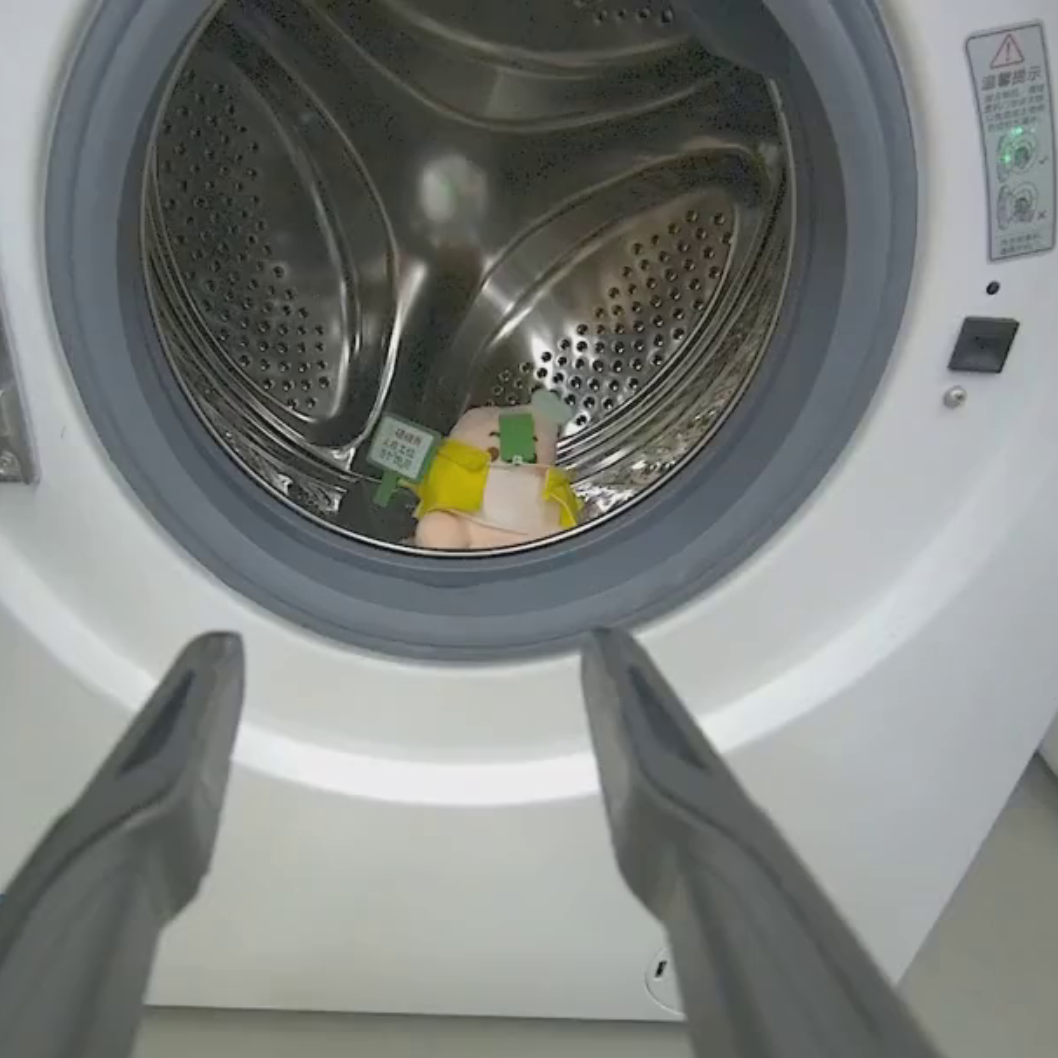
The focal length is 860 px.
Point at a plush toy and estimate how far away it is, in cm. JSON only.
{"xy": [495, 494], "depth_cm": 53.5}
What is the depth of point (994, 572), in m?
0.375
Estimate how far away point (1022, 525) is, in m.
0.362
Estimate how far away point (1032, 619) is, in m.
0.389
